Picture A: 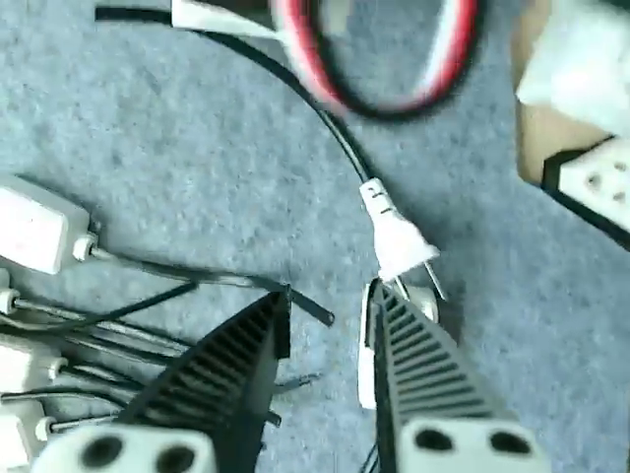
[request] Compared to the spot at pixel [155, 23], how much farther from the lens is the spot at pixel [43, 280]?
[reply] 3.8 cm
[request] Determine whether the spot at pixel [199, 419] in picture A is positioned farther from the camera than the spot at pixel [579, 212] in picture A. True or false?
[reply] False
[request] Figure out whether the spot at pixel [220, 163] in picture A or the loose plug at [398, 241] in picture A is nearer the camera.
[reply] The loose plug at [398, 241] in picture A
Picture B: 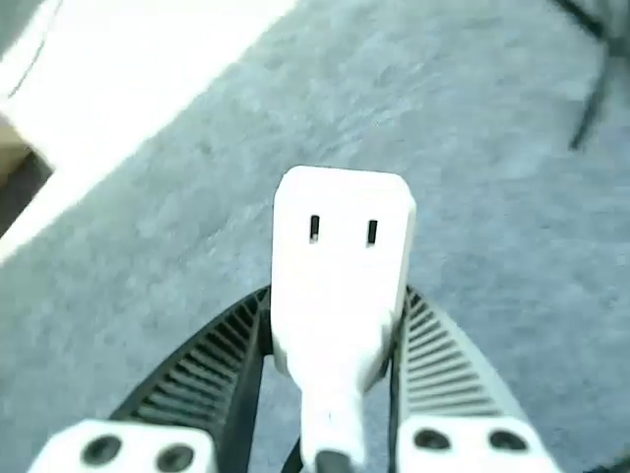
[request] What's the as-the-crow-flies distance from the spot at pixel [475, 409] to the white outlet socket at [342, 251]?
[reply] 4.4 cm
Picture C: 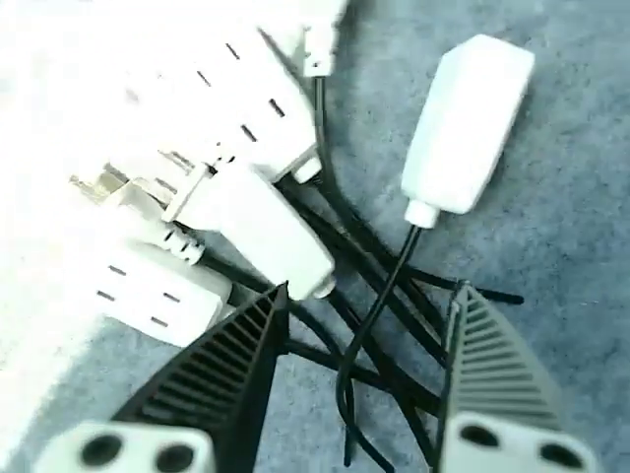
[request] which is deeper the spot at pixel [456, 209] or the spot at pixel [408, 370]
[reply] The spot at pixel [408, 370]
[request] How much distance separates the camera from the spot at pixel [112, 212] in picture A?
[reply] 20.7 cm
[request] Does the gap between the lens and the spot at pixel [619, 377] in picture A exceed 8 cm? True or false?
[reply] True
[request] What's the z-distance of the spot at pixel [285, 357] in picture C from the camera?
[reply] 18.7 cm
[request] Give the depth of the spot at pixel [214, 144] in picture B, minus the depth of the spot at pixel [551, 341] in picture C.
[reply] 6.6 cm
